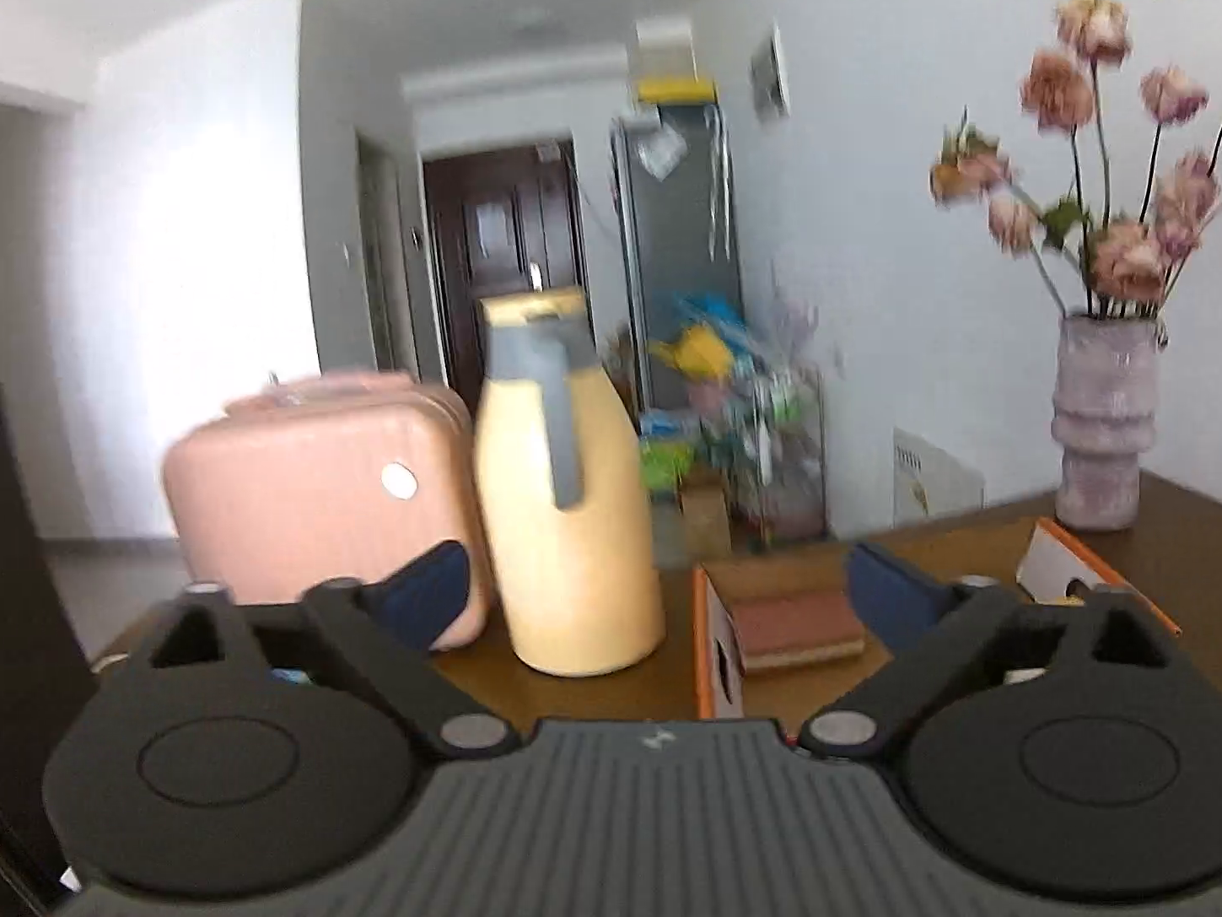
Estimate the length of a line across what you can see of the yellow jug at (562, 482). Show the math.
Real size ~ 12.7 cm
Endpoints: (479, 498), (637, 469)
Size in the image = sqrt((637 - 479)**2 + (498 - 469)**2) = 161 px
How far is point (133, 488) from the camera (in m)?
2.38
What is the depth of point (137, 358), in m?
2.27
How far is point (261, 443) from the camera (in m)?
0.45
